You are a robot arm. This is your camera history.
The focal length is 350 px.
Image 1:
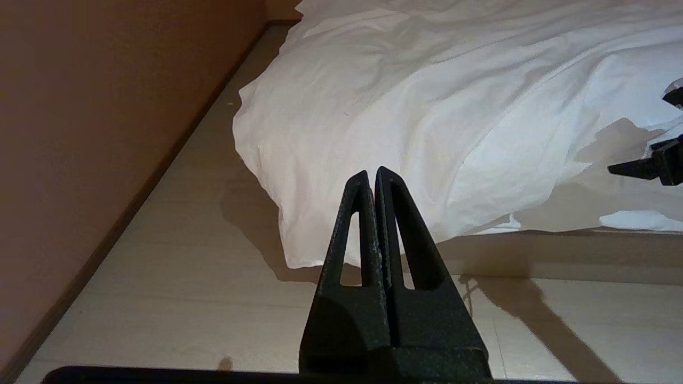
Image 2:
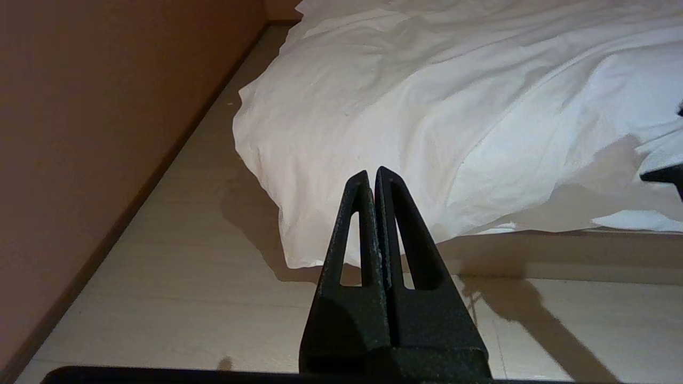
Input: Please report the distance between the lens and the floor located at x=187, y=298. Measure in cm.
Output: 100.8 centimeters.
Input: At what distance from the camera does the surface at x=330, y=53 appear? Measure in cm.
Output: 71.6 centimeters.
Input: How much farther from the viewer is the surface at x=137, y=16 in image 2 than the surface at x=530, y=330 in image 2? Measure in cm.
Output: 34.6 centimeters.
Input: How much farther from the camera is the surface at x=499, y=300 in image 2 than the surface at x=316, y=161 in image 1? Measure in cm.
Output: 31.0 centimeters.
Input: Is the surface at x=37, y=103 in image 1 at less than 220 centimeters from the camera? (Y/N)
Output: Y.
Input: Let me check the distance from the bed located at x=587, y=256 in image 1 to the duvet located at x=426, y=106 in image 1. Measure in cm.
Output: 67.3 centimeters.
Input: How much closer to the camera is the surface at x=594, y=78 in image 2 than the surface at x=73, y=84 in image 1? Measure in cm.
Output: 43.8 centimeters.
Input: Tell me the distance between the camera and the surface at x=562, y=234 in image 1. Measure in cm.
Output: 85.2 centimeters.
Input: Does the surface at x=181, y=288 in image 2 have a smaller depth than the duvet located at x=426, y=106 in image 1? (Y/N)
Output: N.
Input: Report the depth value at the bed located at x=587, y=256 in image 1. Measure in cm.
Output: 91.7 centimeters.
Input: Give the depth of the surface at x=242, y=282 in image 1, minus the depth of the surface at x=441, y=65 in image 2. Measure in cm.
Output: 41.2 centimeters.
